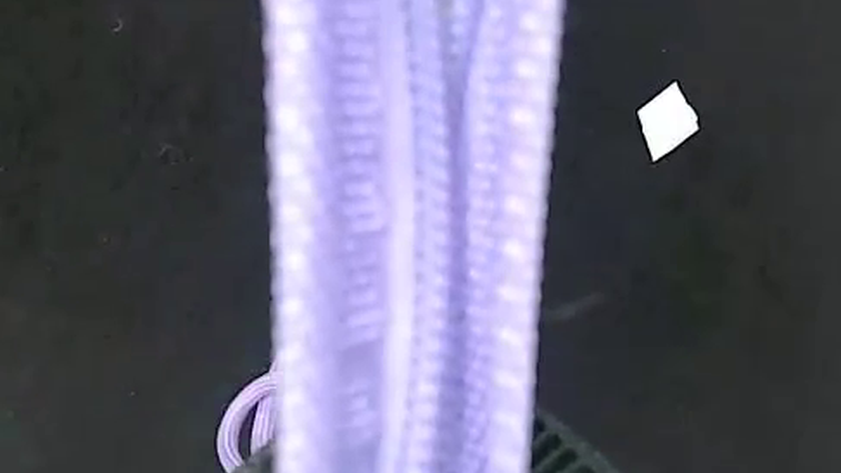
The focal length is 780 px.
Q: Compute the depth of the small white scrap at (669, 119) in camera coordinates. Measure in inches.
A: 12.0 inches, roughly.
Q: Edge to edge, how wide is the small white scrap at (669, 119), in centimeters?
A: Probably around 2.2 centimeters.
